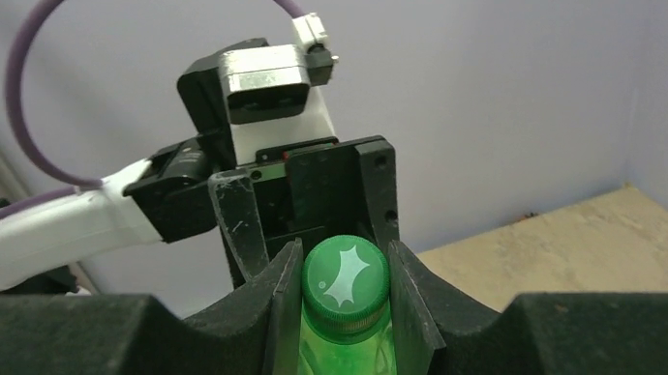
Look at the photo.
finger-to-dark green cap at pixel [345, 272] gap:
0.019 m
